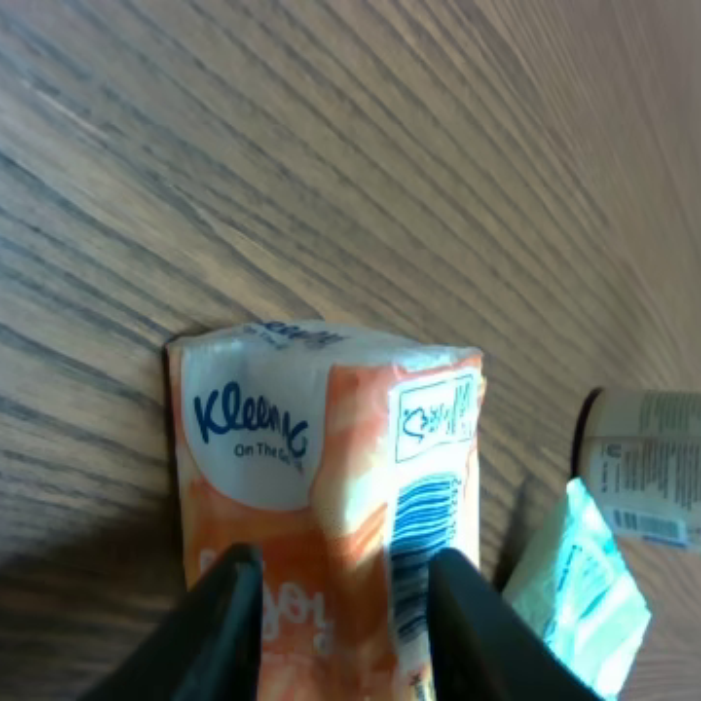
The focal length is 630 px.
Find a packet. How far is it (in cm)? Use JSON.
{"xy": [328, 407], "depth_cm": 8.8}
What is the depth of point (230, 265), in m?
0.126
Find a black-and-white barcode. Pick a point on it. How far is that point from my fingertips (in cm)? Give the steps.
Where the fingertips would meet: pixel (349, 579), depth ≈ 9.5 cm
Black-and-white barcode: pixel (427, 499), depth ≈ 9.2 cm
Ahead = object depth - fingertip depth = 9.2 - 9.5 = -0.3 cm
Right of the fingertips ≈ 1.1 cm
Down from the fingertips ≈ -1.3 cm
Total distance = sqrt(ahead^2 + right^2 + down^2) = sqrt((-0.3)^2 + 1.1^2 + (-1.3)^2) = 1.7 cm
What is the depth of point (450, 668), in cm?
8.3
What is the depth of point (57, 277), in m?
0.100
